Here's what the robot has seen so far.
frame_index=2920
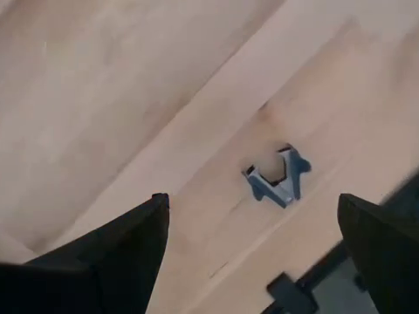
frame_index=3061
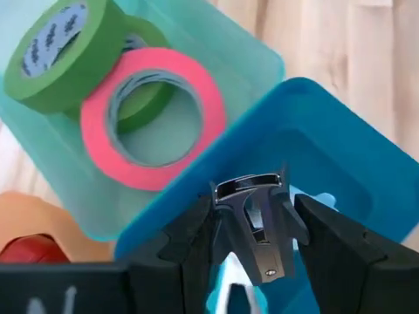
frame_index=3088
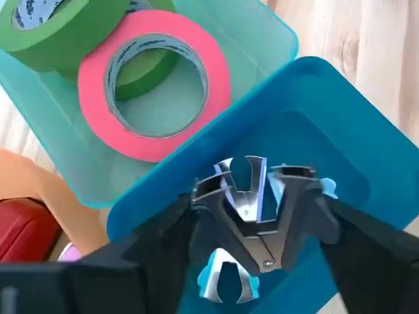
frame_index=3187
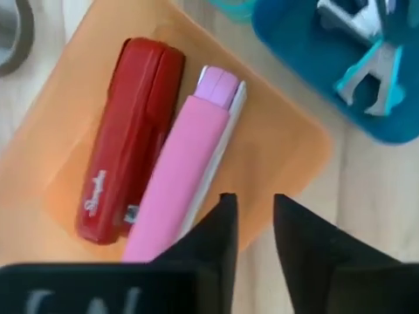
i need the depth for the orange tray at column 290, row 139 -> About 235 millimetres.
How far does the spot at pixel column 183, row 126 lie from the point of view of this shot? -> Approximately 196 millimetres.
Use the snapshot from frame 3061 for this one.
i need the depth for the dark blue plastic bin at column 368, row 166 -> About 203 millimetres.
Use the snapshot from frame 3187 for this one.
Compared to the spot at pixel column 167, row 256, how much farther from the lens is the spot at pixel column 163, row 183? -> 132 millimetres farther.
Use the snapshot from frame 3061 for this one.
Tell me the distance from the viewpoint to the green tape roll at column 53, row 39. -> About 244 millimetres from the camera.
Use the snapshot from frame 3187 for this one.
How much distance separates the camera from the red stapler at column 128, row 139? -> About 211 millimetres.
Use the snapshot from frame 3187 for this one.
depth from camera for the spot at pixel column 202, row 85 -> Maybe 203 millimetres.
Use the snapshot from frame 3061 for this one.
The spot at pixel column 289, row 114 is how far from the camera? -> 238 millimetres.
